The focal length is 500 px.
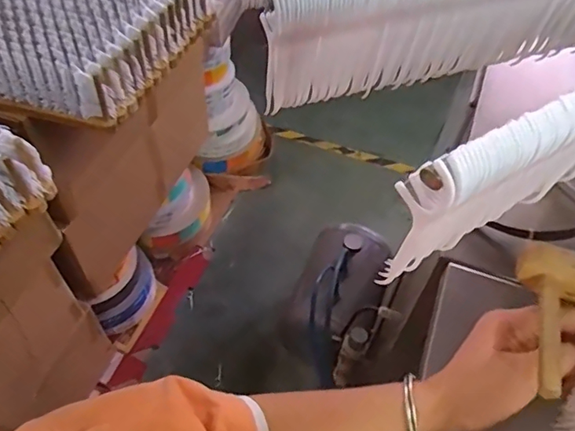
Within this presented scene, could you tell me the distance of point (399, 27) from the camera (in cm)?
24.4

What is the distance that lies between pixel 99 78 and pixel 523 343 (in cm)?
68.4

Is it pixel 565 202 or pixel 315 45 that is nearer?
pixel 315 45

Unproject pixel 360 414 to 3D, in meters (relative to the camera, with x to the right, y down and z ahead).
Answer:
(0.053, 0.149, 0.382)

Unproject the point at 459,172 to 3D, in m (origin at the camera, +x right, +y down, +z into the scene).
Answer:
(0.048, -0.012, 0.151)

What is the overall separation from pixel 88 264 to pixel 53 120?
0.546m

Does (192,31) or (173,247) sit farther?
(173,247)

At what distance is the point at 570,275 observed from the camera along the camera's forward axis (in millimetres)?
361

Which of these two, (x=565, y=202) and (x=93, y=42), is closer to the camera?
(x=565, y=202)

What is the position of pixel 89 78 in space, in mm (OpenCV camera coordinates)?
(-320, -221, 778)

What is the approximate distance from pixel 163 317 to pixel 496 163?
1.477 m

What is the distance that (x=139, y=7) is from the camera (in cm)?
87.9

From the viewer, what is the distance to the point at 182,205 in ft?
5.283

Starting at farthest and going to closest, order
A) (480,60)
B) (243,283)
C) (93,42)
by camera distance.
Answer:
(243,283), (93,42), (480,60)

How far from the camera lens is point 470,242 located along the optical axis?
53.0 cm

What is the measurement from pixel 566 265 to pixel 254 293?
49.67 inches

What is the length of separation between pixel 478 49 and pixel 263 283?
4.442 feet

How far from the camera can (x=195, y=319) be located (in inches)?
60.23

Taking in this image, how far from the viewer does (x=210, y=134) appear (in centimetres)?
168.1

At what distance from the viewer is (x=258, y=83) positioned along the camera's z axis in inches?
67.01

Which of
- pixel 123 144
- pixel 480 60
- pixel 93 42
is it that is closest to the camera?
pixel 480 60

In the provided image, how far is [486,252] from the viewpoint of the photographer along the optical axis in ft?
1.722

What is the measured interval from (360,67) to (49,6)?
82.4 centimetres
